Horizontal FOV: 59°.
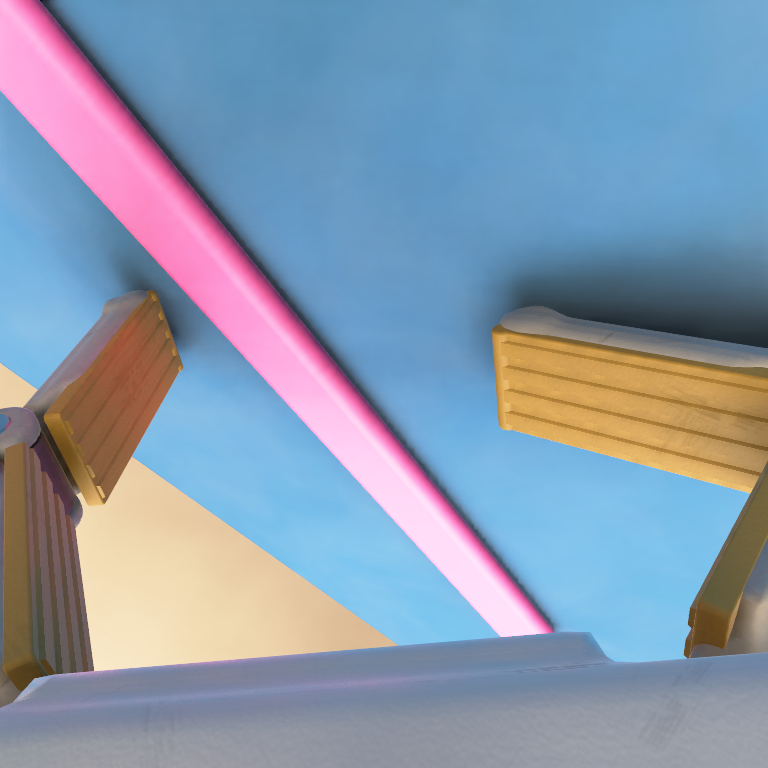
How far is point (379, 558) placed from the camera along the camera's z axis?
0.259 meters

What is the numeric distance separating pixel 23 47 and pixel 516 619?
21.6 cm

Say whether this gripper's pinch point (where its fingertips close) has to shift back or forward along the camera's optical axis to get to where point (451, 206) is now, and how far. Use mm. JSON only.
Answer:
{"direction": "back", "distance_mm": 44}

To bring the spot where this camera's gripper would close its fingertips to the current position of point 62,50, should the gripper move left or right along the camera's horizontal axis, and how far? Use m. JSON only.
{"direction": "left", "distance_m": 0.057}

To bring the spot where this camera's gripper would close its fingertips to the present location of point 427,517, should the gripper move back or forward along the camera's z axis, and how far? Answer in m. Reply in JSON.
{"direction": "forward", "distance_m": 0.033}

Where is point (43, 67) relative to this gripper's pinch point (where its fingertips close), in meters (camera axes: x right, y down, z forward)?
(-0.061, -0.042, -0.047)

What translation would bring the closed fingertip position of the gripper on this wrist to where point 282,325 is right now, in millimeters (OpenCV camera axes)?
(-22, 3, -11)

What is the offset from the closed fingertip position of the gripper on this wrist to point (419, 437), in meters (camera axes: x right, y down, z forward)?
(0.012, 0.031, 0.017)

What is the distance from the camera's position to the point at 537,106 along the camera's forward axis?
0.352 feet

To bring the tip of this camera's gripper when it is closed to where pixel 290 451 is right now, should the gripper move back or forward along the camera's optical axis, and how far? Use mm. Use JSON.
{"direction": "forward", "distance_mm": 48}

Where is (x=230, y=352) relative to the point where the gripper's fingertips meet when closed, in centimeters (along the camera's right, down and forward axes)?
(-4.0, 0.8, 1.7)

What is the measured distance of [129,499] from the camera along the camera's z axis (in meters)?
1.240

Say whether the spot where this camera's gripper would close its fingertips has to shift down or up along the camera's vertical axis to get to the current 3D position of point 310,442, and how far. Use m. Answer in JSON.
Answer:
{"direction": "down", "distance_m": 0.035}

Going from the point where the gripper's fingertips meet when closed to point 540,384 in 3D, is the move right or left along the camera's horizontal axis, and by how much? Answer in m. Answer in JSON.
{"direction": "right", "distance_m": 0.033}

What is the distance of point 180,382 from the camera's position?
0.210m

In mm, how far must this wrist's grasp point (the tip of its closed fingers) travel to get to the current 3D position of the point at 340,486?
75

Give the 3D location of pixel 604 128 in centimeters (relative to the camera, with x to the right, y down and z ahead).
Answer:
(3.5, -4.0, 10.6)

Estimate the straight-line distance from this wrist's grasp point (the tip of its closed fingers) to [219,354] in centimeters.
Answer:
4.9

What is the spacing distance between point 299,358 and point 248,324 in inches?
0.58

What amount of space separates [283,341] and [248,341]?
0.035 feet
